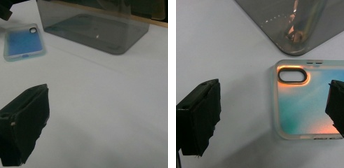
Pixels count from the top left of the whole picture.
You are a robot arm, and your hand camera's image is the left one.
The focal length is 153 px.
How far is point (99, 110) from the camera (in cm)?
19.2
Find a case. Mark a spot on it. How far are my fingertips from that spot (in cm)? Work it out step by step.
Where the fingertips would meet: pixel (110, 92), depth ≈ 11.2 cm
Case: pixel (24, 42), depth ≈ 33.1 cm
Forward = object depth − fingertip depth = 33.1 − 11.2 = 21.9 cm
Right of the fingertips ≈ -17.1 cm
Down from the fingertips ≈ -9.7 cm
Total distance = √(forward² + right² + down²) = √(21.9² + (-17.1)² + (-9.7)²) = 29.4 cm
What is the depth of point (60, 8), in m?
0.30
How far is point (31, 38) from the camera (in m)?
0.34
